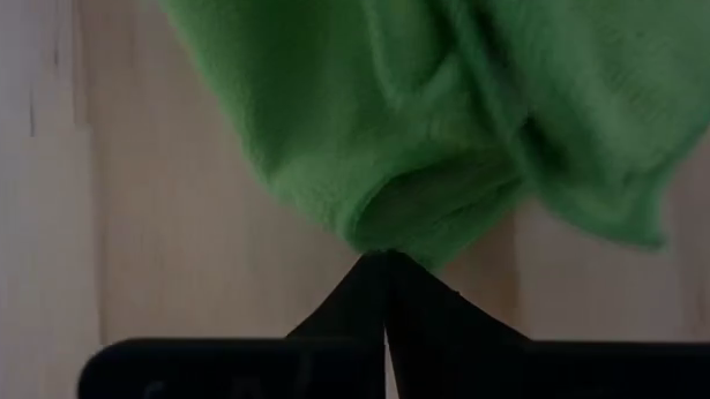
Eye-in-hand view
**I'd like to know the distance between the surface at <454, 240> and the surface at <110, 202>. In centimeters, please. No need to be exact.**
11

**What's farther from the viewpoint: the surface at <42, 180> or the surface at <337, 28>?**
surface at <42, 180>

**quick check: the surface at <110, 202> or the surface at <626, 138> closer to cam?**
surface at <626, 138>

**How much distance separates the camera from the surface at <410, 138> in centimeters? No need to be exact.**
9

